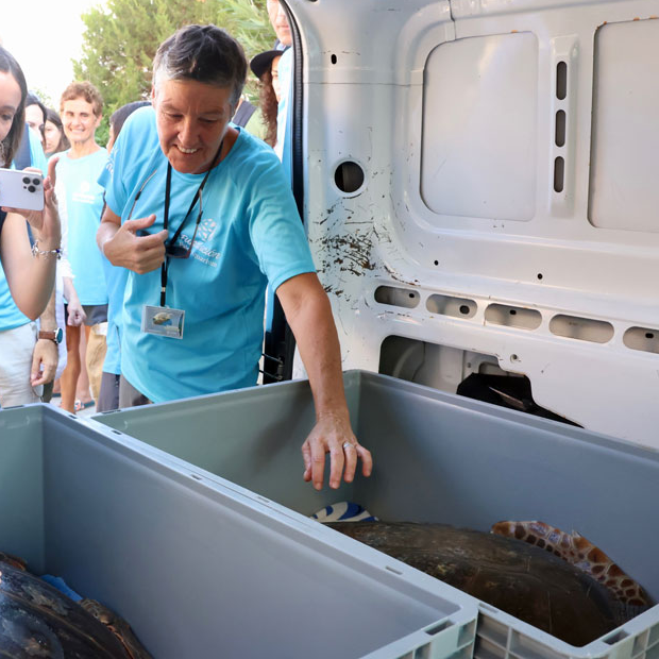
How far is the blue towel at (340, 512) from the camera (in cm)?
230.5
